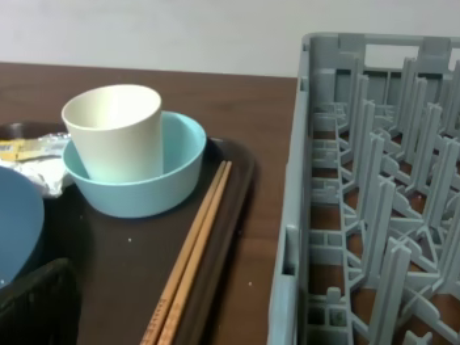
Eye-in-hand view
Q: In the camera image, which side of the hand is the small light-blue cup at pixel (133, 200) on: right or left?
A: Left.
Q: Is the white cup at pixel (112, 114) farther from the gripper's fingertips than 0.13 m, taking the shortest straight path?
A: Yes.
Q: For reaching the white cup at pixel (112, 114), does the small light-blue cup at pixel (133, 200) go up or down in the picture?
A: Up.
